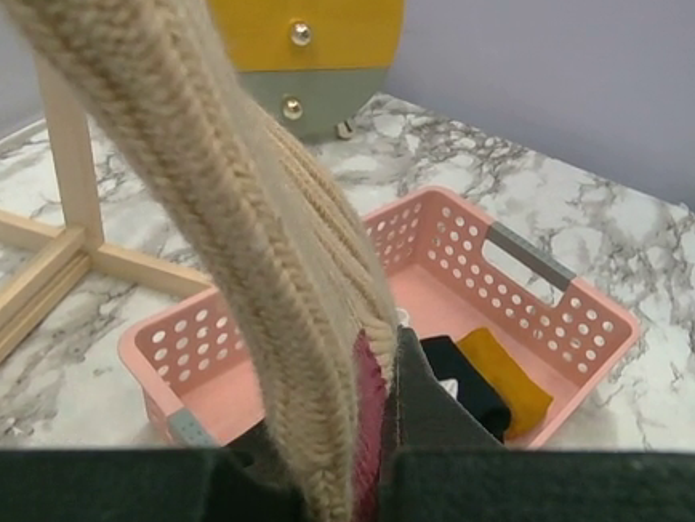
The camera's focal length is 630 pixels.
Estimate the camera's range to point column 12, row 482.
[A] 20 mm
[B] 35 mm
B
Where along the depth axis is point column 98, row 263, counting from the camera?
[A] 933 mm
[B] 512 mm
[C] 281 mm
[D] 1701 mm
B
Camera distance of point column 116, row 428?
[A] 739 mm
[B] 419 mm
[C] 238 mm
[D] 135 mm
B
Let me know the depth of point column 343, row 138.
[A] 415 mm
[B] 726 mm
B
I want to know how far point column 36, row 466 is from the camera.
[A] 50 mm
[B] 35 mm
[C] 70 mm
B
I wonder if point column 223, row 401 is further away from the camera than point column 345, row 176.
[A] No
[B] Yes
A
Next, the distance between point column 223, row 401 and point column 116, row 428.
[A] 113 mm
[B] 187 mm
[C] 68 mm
C
